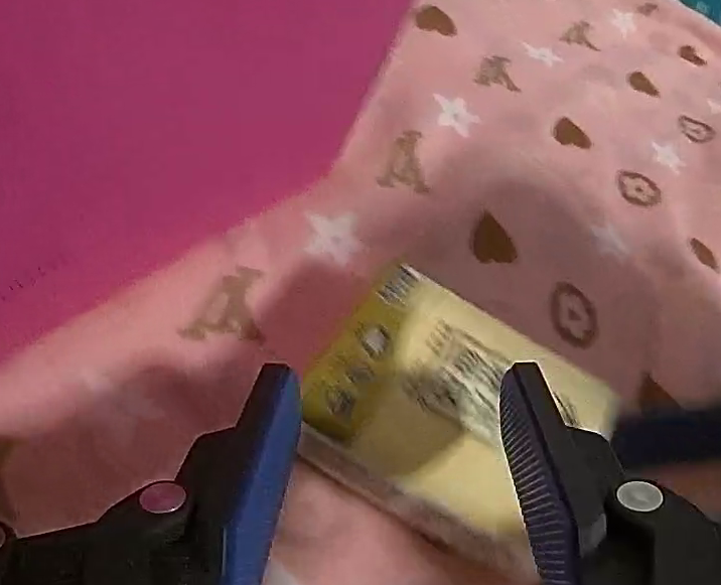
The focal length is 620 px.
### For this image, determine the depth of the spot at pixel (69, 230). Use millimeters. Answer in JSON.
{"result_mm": 113}

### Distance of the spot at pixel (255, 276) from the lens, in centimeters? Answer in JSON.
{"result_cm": 16.5}

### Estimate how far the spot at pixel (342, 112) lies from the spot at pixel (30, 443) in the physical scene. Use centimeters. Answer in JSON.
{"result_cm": 11.6}

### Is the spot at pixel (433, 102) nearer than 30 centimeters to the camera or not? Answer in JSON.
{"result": true}

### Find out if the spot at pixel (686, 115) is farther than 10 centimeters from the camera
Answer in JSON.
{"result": true}

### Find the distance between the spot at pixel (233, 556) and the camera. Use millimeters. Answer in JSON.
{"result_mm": 75}

